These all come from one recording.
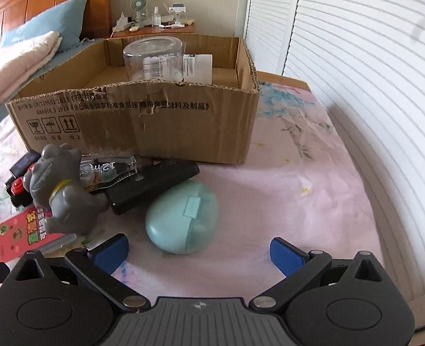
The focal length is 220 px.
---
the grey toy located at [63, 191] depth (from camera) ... 0.119 m
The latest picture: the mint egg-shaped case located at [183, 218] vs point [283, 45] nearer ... the mint egg-shaped case located at [183, 218]
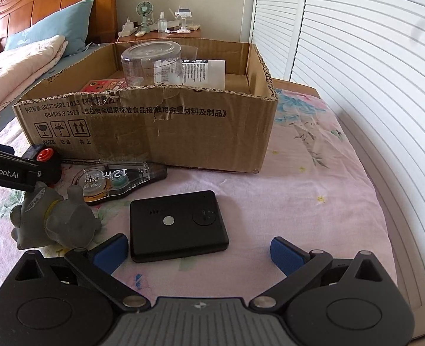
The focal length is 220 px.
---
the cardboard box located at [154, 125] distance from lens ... 0.163 m
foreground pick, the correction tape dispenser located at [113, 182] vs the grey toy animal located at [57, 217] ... the grey toy animal
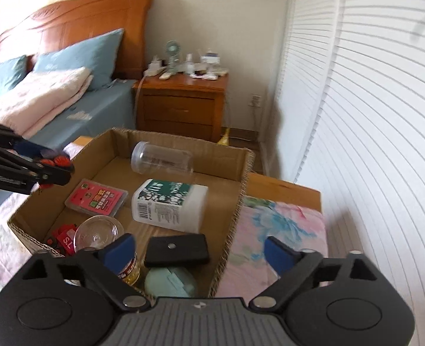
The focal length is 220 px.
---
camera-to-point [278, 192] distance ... 0.363 m
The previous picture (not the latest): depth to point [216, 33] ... 1.251 m
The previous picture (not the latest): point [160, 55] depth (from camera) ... 0.135 m
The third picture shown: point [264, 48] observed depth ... 1.188 m
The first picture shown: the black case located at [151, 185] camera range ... 0.145 m
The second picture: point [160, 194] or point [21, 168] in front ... point [21, 168]
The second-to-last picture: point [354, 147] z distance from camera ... 0.393 m
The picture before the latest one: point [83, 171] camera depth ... 0.175 m
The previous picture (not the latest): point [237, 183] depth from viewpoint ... 0.189 m
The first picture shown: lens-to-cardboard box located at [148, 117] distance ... 0.164 m
